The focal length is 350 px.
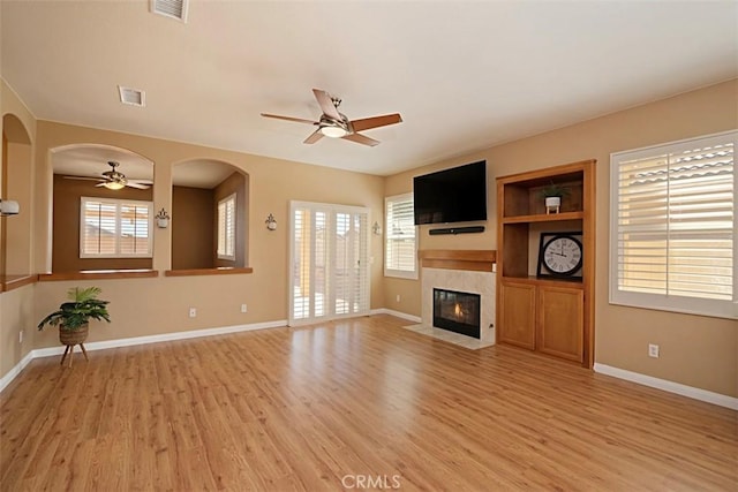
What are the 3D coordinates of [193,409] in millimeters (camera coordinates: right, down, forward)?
(-1446, 1346, 2904)

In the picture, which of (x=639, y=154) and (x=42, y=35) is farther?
(x=639, y=154)

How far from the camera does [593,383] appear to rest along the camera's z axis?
11.6ft

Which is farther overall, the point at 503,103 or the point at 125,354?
the point at 125,354

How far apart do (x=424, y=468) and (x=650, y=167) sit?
11.5 ft

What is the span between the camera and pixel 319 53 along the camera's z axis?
266 centimetres

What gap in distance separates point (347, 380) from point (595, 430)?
2111 millimetres

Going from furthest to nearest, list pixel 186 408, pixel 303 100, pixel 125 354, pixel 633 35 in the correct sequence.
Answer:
pixel 125 354 → pixel 303 100 → pixel 186 408 → pixel 633 35

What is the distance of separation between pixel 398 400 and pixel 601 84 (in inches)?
132

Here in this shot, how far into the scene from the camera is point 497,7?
2.16 m

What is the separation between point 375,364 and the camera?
13.3 ft

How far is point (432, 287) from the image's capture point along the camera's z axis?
19.5 feet

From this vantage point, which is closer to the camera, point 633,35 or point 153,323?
point 633,35

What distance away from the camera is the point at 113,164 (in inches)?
251

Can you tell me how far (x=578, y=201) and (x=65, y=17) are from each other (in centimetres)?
517

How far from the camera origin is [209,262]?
9133mm

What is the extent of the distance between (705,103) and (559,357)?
9.49 ft

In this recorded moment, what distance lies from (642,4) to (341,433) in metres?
3.42

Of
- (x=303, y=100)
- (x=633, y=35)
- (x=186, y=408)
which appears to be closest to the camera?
(x=633, y=35)

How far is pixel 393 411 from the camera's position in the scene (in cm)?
290

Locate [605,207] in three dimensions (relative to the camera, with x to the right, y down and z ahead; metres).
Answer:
(2.57, -0.41, 3.83)

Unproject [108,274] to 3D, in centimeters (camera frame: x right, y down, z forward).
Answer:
(-334, 37, 454)

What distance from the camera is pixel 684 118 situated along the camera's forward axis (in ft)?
10.8
